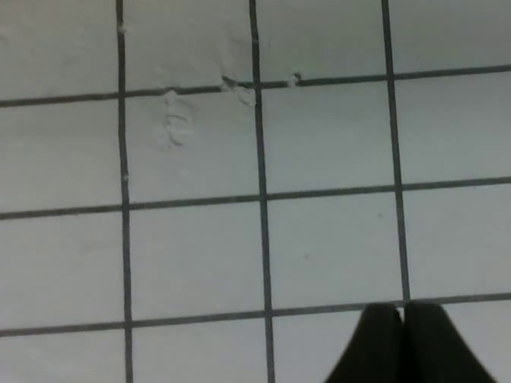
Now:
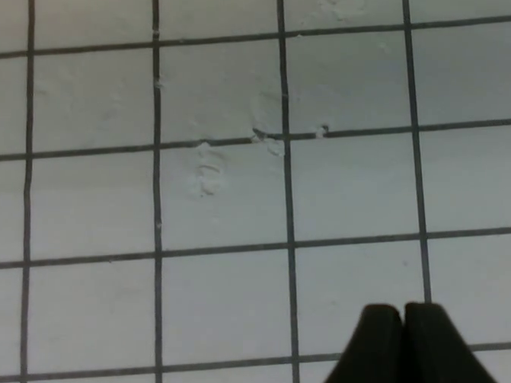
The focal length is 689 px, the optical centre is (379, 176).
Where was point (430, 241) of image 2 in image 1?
[406, 193]
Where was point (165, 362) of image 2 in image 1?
[135, 317]
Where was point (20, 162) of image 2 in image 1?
out of view
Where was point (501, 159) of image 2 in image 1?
[478, 109]
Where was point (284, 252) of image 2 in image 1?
[256, 204]
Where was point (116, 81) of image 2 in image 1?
[78, 26]
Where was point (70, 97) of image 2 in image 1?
[30, 43]
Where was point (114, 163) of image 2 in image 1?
[77, 112]
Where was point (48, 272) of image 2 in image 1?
[12, 225]
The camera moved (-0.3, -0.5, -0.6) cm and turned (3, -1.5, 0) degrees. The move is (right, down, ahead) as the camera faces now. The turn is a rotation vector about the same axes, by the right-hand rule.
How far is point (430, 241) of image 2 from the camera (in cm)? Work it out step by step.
Same point in image 1: (406, 193)
Lens distortion: small
Without the rotation = (406, 193) rotated by (-3, 1.5, 0) degrees = (424, 229)
Shift in y = 229 - 241 = -12 px
Pixels from centre = 229 - 176 = 53 px
Depth = (focal length × move down - pixels from centre × move ahead) / shift = (689 × (-0.5) - 53 × (-0.6)) / (-12) = (-344.5 - (-31.8)) / (-12) = -312.7 / (-12) = 26.1 cm
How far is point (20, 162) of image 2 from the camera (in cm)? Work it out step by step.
Same point in image 1: out of view, so can't triangulate
Depth by eye ≈ 26.1 cm
